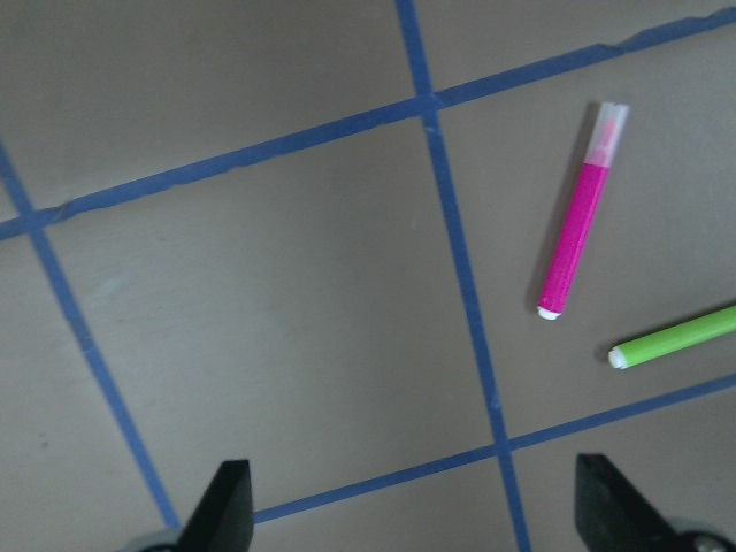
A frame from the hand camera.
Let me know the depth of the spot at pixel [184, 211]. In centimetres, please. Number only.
31.4
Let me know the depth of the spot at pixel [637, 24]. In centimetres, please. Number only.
30.0
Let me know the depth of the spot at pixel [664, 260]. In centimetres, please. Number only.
34.4
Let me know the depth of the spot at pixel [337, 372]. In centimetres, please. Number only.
35.2
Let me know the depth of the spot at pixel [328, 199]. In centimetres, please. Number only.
31.8
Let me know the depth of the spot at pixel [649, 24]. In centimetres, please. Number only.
30.0
